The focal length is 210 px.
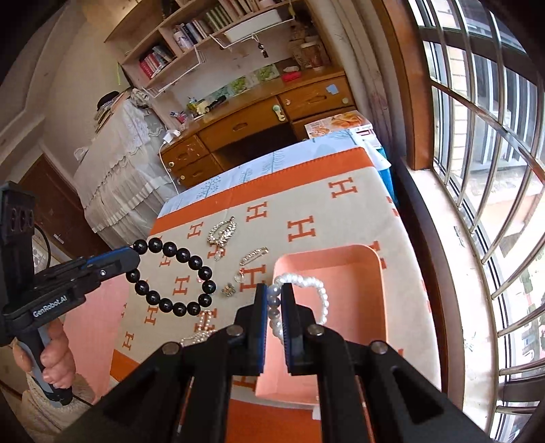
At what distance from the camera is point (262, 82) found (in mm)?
1164

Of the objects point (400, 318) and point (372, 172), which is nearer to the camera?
point (400, 318)

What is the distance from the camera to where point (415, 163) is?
0.692 meters

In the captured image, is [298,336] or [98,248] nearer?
[298,336]

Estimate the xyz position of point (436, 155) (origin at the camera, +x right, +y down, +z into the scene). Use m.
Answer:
(0.670, -0.324, 0.615)

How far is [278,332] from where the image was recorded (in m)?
0.122

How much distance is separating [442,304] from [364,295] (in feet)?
2.037

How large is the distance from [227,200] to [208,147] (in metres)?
0.765

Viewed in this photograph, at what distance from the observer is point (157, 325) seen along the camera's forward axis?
352mm

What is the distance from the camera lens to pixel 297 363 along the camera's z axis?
0.218 ft

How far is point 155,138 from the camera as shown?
3.902ft

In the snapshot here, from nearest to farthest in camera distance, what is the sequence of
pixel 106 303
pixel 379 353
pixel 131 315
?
pixel 379 353 → pixel 131 315 → pixel 106 303

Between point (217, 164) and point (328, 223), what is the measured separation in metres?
1.032

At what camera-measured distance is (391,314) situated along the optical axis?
202 mm

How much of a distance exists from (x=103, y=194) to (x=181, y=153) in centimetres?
99.1

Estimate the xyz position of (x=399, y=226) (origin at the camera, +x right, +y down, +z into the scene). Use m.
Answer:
(0.181, -0.013, 0.260)

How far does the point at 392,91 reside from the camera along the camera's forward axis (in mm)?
607
